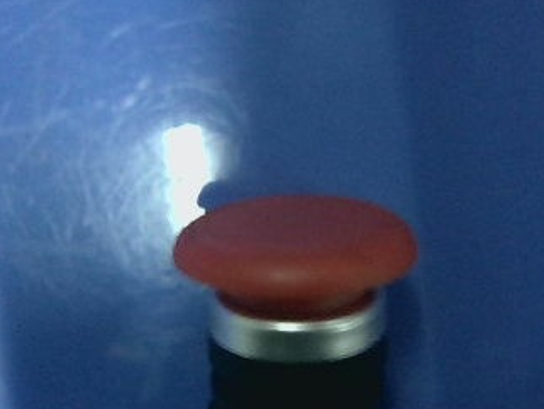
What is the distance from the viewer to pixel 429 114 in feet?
0.47

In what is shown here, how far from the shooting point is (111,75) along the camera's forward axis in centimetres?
14.1

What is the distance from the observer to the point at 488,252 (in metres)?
0.15

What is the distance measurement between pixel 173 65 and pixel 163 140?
14 millimetres

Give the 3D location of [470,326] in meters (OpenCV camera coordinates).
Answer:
(0.038, 0.024, 0.152)

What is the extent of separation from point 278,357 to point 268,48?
2.20 inches

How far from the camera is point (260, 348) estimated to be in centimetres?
11.5

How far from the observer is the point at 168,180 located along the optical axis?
145mm

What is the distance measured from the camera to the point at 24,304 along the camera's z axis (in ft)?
0.49

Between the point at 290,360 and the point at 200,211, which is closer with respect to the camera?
the point at 290,360

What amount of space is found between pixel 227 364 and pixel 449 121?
60mm

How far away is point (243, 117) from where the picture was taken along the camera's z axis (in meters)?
0.14

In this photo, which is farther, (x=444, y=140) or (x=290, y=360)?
(x=444, y=140)

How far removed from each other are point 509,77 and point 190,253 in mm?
67

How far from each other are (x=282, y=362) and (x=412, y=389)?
5.0 centimetres

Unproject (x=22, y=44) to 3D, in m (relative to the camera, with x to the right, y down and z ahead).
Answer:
(-0.045, -0.029, 0.140)

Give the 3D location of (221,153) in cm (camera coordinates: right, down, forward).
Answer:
(-0.9, -0.9, 14.4)

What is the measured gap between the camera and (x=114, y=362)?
153 mm

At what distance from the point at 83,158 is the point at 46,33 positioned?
0.92 inches

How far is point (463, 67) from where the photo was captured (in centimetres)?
14.1
